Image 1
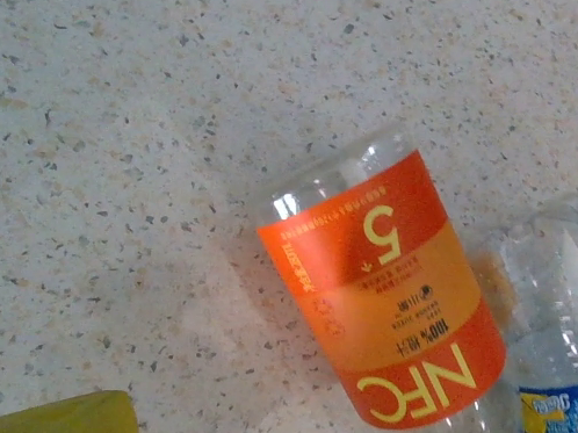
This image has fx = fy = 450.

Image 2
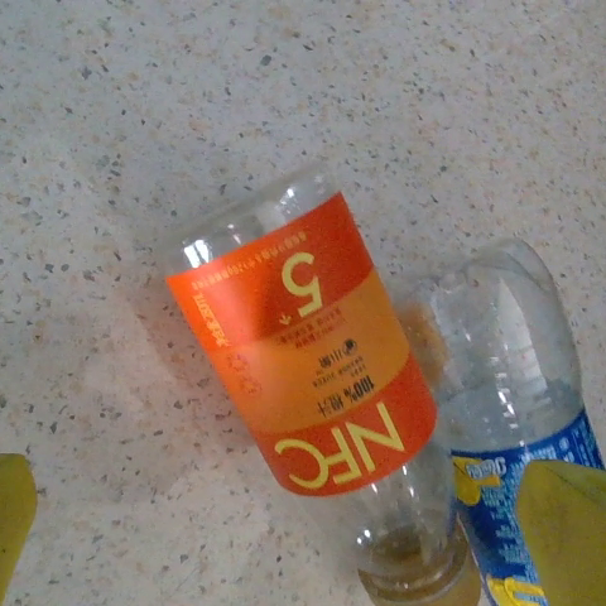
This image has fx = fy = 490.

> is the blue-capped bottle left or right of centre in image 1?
Right
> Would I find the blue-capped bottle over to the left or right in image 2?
Right
